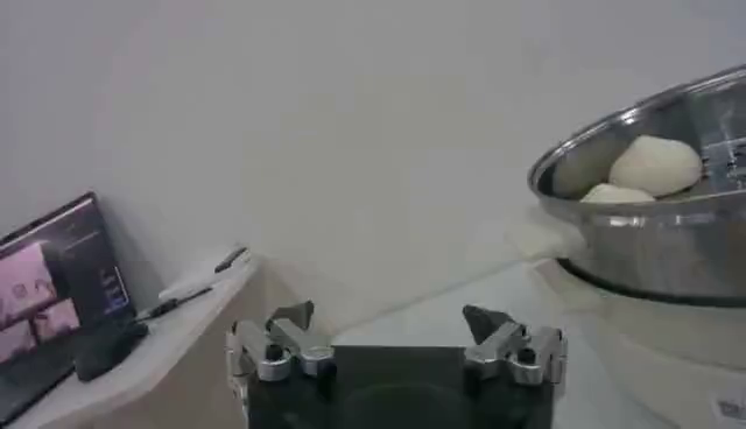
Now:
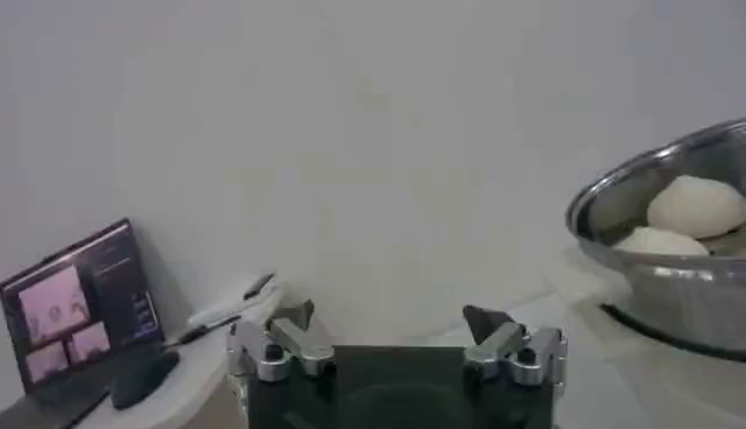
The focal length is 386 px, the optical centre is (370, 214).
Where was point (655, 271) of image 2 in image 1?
[610, 221]
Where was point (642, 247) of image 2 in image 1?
[599, 199]
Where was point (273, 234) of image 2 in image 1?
[244, 206]
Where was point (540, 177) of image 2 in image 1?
[511, 145]
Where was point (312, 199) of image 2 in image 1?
[284, 170]
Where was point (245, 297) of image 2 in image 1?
[216, 270]
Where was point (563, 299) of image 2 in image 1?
[522, 254]
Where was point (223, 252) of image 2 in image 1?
[193, 225]
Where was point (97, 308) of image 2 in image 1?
[63, 285]
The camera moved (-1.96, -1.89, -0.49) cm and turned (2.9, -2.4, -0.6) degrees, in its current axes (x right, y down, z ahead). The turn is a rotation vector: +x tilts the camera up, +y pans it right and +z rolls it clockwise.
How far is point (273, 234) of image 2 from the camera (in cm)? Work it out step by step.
Same point in image 1: (244, 206)
Lens distortion: small
With the camera's turn undone = (244, 206) rotated by (-2.9, 2.4, 0.6) degrees = (262, 224)
Parallax in x = 262 - 273 = -11 px
Pixels from centre = 262 - 370 = -108 px
Depth = (focal length * move right - pixels from centre * move ahead) / parallax = (386 * (-1.96) - (-108) * (-0.49)) / (-11) = (-756.56 - 52.92) / (-11) = -809.48 / (-11) = 73.6 cm
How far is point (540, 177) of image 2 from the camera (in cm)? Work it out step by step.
Same point in image 1: (511, 145)
Lens distortion: small
With the camera's turn undone = (511, 145) rotated by (-2.9, 2.4, 0.6) degrees = (529, 166)
Parallax in x = 529 - 540 = -11 px
Pixels from centre = 529 - 370 = 159 px
Depth = (focal length * move right - pixels from centre * move ahead) / parallax = (386 * (-1.96) - 159 * (-0.49)) / (-11) = (-756.56 - (-77.91)) / (-11) = -678.65 / (-11) = 61.7 cm
